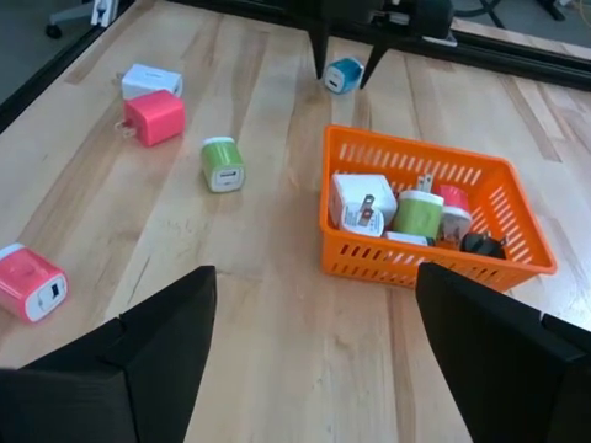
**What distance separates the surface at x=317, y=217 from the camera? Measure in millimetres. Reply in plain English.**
Looking through the camera, the surface at x=317, y=217 is about 326 millimetres away.

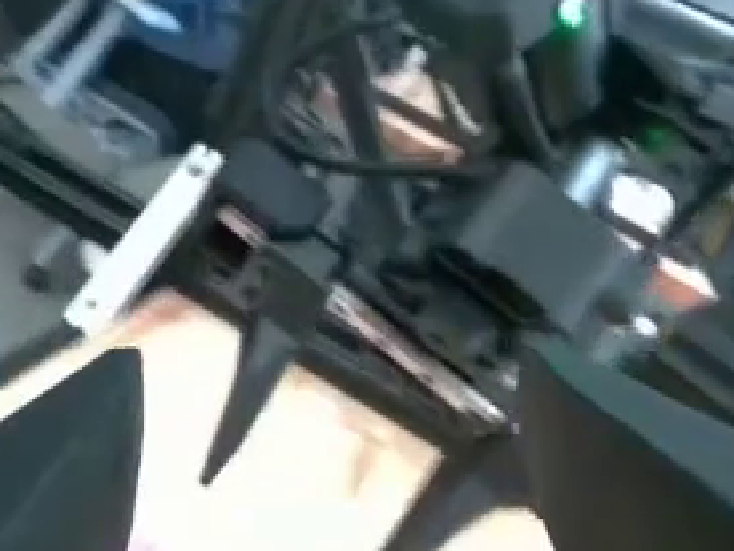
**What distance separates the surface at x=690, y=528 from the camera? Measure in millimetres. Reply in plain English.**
Looking through the camera, the surface at x=690, y=528 is about 75 millimetres away.

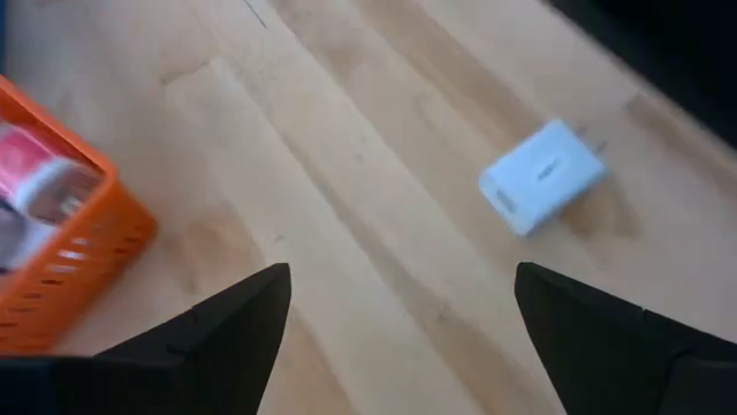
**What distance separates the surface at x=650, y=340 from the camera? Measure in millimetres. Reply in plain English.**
Looking through the camera, the surface at x=650, y=340 is about 62 millimetres away.

